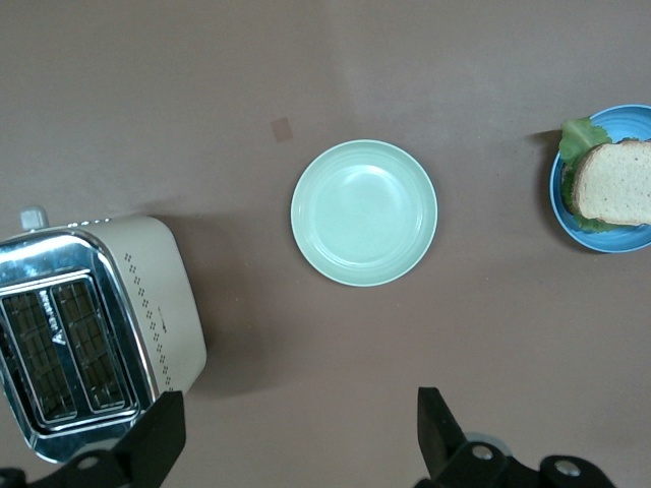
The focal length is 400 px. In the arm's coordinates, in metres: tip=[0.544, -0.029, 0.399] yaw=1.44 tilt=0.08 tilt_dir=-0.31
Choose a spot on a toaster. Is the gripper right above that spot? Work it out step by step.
Toaster: pixel (100, 327)
Going straight down, the gripper lands at: (325, 246)
Gap right in the image ≈ -0.225 m
Gap up in the image ≈ -0.052 m
Image right, in the arm's axes = (cos(yaw), sin(yaw)) = (cos(1.44), sin(1.44)) = (0.130, 0.991)
Image up, in the arm's axes = (-sin(yaw), cos(yaw)) = (-0.991, 0.130)
Move = gap right × image right + gap up × image up = -0.225 × (0.130, 0.991) + (-0.052) × (-0.991, 0.130) = (0.022, -0.230) m
New position = tip + move = (0.544, -0.029) + (0.022, -0.230) = (0.566, -0.259) m
Length of the move = √(0.022² + (-0.230)²) = 0.231 m
Lined up (within 0.02 m)? 0.231 ≥ 0.02, so no
